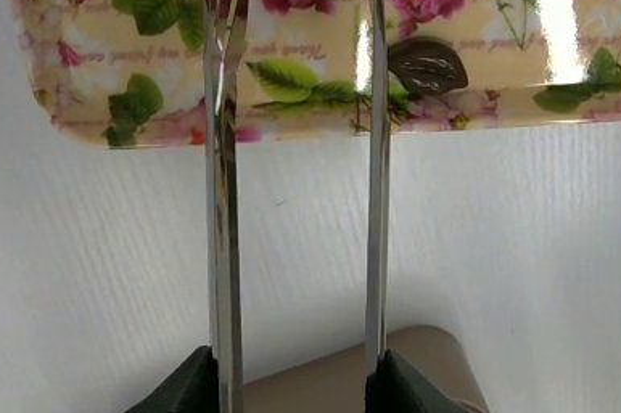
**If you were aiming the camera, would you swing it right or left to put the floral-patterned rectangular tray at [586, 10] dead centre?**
right

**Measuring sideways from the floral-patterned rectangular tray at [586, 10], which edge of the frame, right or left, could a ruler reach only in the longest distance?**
left

